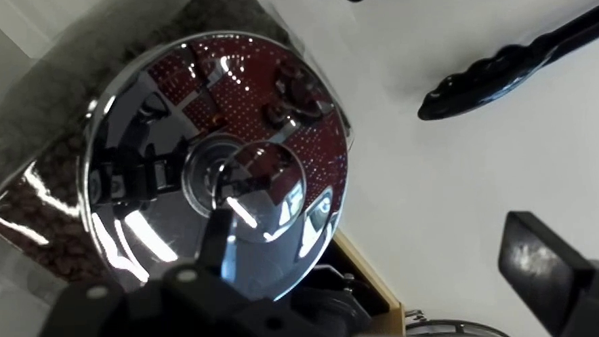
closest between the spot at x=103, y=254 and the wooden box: The spot at x=103, y=254
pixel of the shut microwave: Not visible
